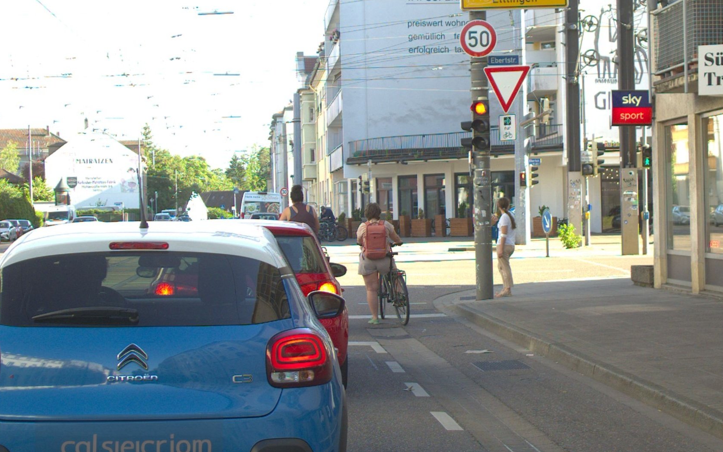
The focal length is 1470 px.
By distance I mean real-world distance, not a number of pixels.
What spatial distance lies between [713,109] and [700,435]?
38.2 ft

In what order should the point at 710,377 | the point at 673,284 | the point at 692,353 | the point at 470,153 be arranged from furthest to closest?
1. the point at 470,153
2. the point at 673,284
3. the point at 692,353
4. the point at 710,377

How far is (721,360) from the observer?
13.2 metres

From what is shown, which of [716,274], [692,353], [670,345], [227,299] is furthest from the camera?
[716,274]

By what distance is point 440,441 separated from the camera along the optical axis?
992 cm

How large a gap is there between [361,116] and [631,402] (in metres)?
62.9

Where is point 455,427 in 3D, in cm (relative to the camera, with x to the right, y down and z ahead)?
(68, 145, 1064)

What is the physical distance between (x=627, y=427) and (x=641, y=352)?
3827 millimetres

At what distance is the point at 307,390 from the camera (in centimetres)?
576

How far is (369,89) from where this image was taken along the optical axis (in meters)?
74.1

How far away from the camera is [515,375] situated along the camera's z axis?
13.8m

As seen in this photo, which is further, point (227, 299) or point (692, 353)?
point (692, 353)

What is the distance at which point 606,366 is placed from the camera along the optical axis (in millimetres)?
13105

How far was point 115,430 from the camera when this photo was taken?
5.41 m

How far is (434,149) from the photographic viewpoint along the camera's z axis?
74.1 metres

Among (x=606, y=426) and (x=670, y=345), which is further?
(x=670, y=345)

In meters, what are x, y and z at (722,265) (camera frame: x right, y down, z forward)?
(5.15, 0.56, 21.01)

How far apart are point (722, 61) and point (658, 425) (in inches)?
334

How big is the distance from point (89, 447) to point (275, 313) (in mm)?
893

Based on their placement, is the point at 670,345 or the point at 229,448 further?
the point at 670,345

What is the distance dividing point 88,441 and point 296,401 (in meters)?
0.81

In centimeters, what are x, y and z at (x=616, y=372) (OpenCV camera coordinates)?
(221, 126, 1276)

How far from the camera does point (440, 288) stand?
27.5 m
